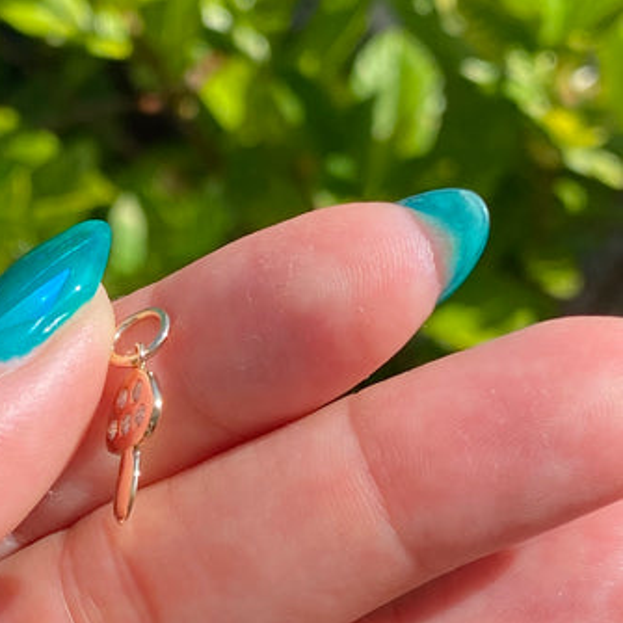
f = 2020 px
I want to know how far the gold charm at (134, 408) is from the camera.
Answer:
Looks like 17.7cm.
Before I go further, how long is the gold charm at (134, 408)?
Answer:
It comes to about 1.9cm.
